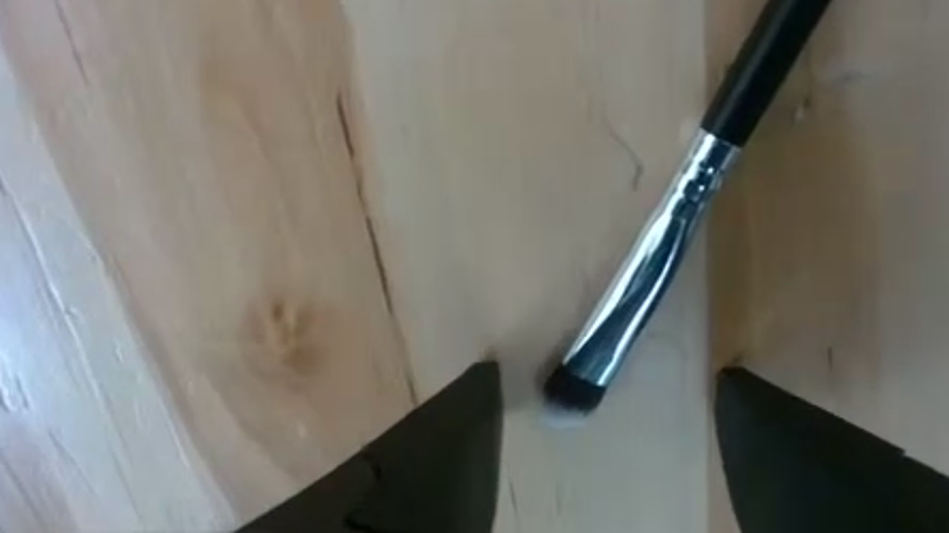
Estimate the gripper-frame move that brings the fingertips to the brush. [cm] -> 0.6 left, 0.4 up and 0.4 back
